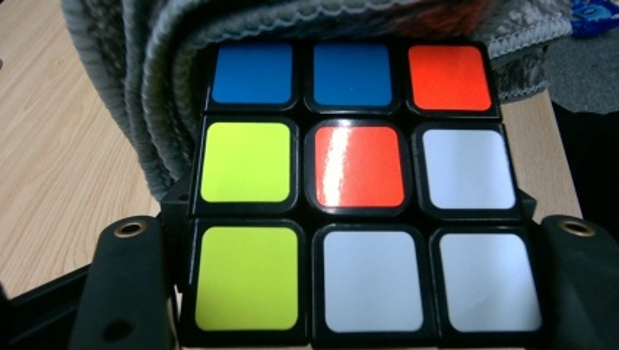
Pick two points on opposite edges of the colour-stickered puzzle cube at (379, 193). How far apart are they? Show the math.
Physical size ≈ 7.2 cm
Opposite edges: (191, 193), (518, 193)
Size in the image = 518 - 191 = 327 px
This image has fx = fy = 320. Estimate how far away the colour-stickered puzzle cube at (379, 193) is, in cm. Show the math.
Depth = focal length * physical size / size in the image = 320 * 7.2 / 327 = 7.0 cm
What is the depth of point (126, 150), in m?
0.236
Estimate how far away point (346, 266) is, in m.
0.065
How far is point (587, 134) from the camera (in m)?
0.249
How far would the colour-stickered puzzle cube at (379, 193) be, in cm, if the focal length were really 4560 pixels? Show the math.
Depth = focal length * physical size / size in the image = 4560 * 7.2 / 327 = 100.4 cm
